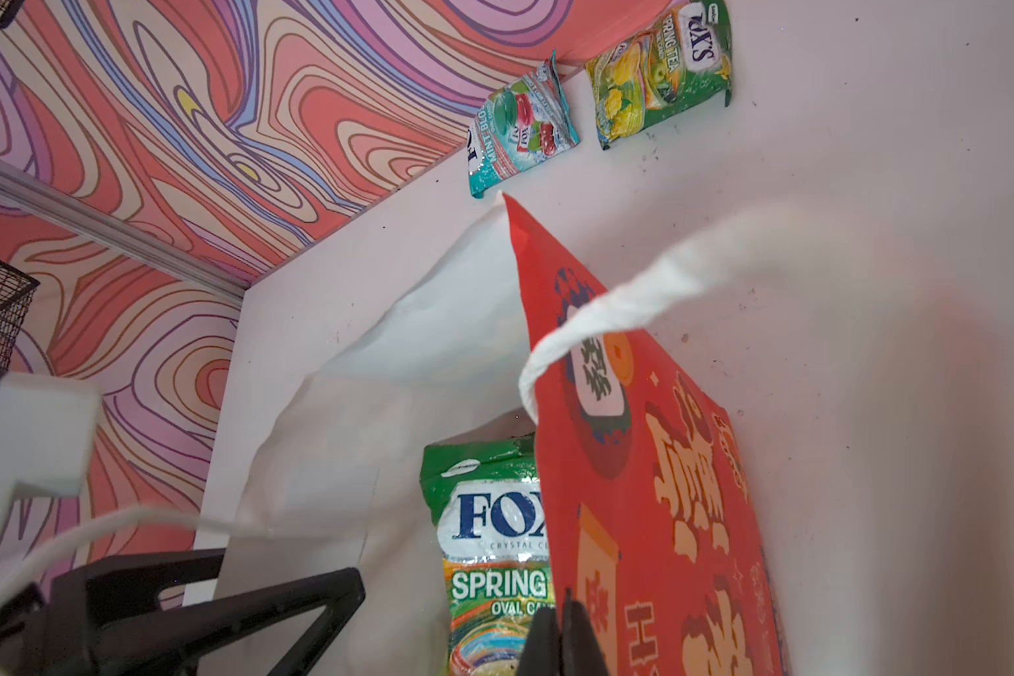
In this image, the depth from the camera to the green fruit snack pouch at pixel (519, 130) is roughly 53.3cm.
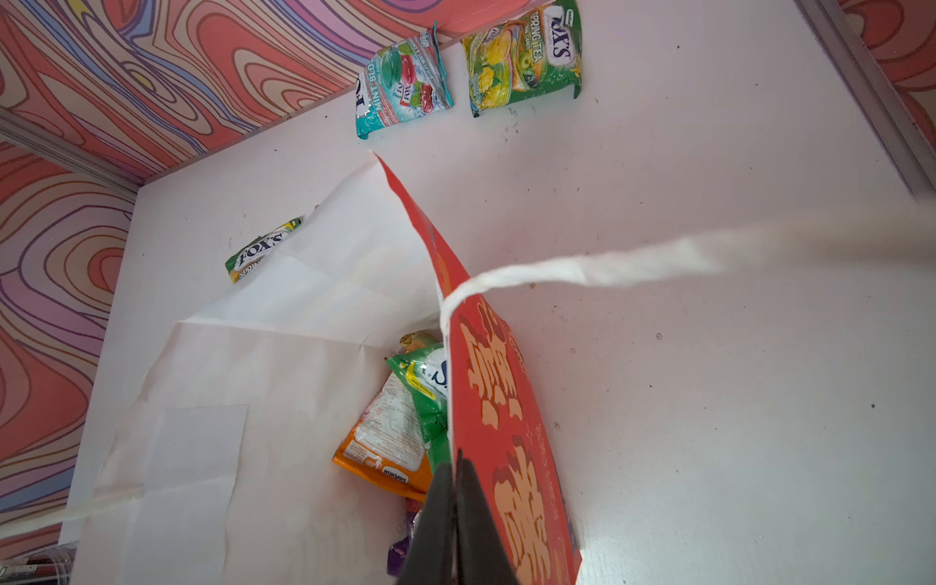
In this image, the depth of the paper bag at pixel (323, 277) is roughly 20.7cm.
